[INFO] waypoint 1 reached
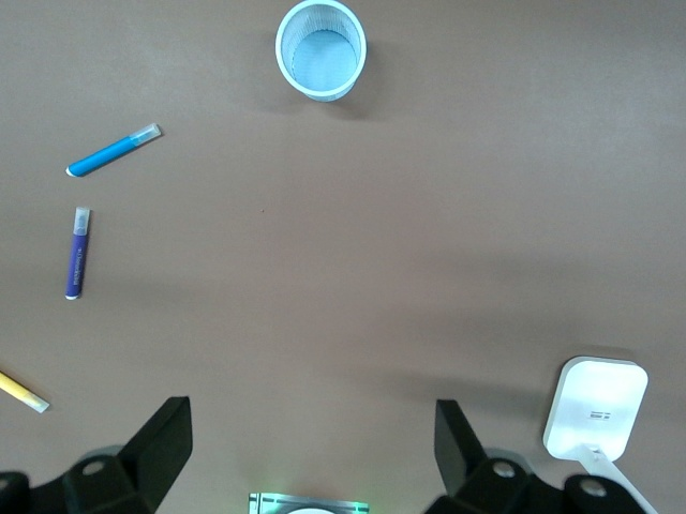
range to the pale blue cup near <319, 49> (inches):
19.3
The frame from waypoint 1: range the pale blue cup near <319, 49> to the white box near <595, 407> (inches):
24.5
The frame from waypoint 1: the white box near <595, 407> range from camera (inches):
23.7
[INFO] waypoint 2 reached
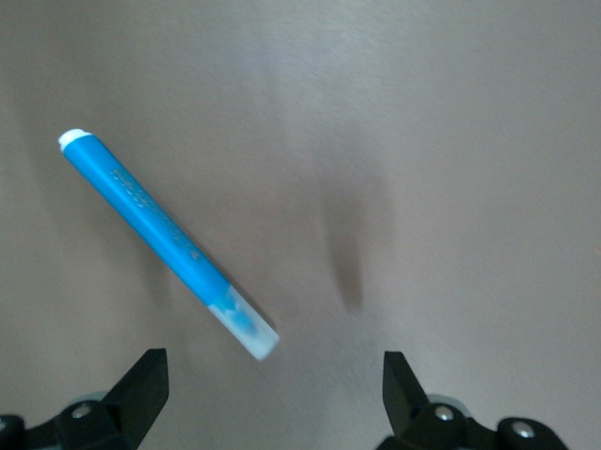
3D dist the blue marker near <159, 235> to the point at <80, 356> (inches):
3.2
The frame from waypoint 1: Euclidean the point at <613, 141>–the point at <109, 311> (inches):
28.1
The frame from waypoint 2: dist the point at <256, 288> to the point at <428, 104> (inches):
4.5
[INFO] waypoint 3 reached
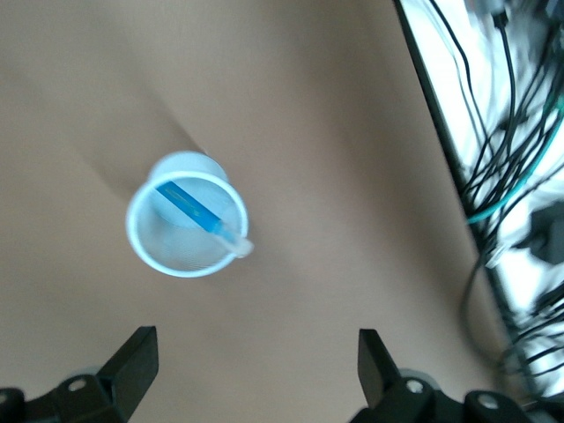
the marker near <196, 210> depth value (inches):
11.2
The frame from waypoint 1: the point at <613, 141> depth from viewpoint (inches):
20.4
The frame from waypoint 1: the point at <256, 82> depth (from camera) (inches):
19.9
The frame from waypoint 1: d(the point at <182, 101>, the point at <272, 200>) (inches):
6.4
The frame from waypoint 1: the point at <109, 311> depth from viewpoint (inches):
23.1
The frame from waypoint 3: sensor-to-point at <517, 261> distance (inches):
20.0
